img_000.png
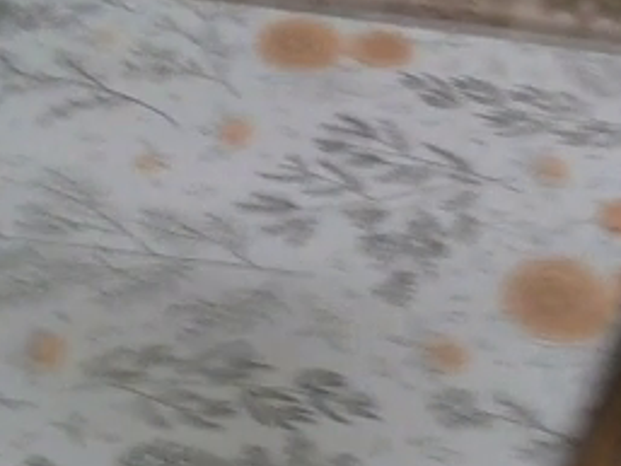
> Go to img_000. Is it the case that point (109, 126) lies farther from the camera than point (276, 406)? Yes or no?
Yes.
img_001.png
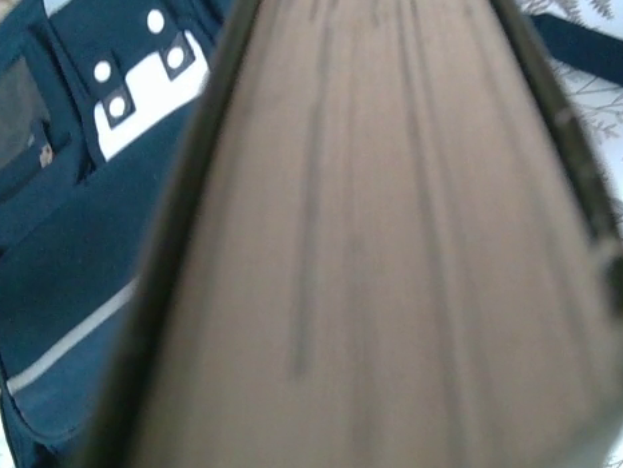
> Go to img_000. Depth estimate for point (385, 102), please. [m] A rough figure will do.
Roughly 0.43 m.
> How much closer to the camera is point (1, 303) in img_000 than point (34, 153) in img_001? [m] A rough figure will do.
0.06 m.
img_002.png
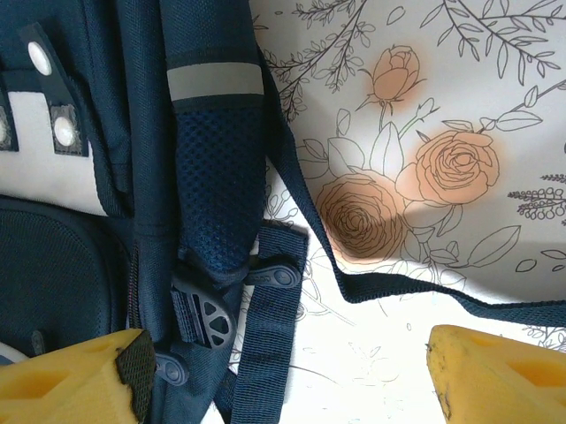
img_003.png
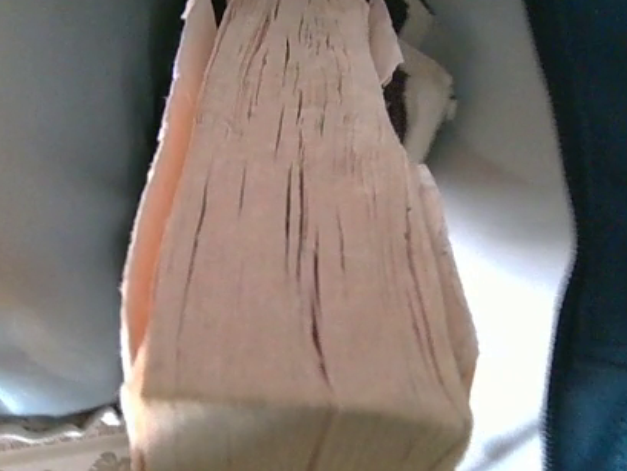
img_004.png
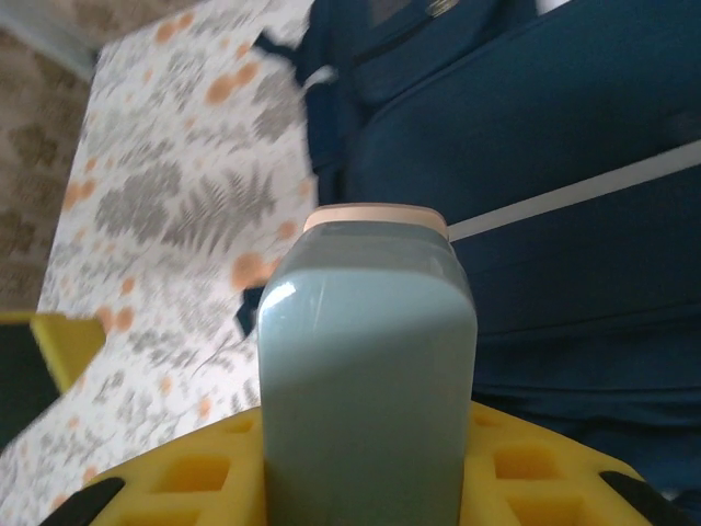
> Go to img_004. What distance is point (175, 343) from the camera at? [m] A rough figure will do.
Roughly 0.43 m.
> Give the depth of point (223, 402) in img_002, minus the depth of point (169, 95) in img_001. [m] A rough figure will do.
-0.18 m.
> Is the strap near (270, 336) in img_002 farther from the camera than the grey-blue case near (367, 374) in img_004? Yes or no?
Yes.
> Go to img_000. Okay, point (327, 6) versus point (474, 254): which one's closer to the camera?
Point (474, 254).
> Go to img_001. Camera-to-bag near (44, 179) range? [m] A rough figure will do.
Roughly 0.41 m.
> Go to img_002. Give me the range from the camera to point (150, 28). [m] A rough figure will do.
Roughly 0.13 m.
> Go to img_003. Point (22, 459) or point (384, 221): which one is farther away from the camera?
Point (22, 459).
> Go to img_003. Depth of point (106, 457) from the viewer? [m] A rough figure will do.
Roughly 0.75 m.
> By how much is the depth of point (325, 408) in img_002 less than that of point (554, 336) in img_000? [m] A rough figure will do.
0.19 m.
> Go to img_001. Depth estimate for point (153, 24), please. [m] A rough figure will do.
Roughly 0.38 m.
